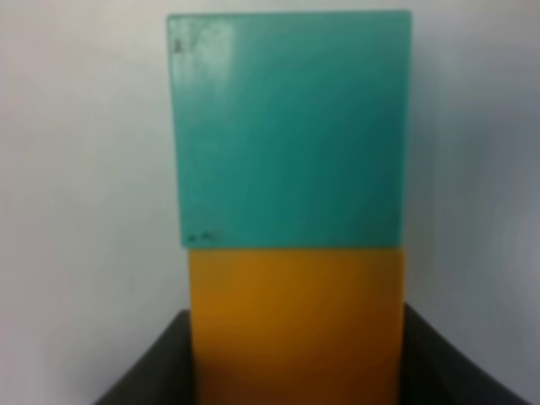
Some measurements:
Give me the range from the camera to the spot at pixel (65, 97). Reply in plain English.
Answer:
About 10.9 centimetres.
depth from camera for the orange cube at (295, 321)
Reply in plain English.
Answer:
Around 10.0 centimetres.
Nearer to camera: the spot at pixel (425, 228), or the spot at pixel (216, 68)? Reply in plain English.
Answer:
the spot at pixel (216, 68)
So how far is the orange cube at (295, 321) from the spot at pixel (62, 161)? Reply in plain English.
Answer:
Roughly 6.1 centimetres.
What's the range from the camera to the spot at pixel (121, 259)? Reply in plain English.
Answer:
Estimated at 11.8 centimetres.
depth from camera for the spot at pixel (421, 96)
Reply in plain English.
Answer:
It's about 11.0 centimetres away.
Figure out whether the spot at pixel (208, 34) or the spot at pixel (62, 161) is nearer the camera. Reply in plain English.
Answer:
I'd say the spot at pixel (208, 34).
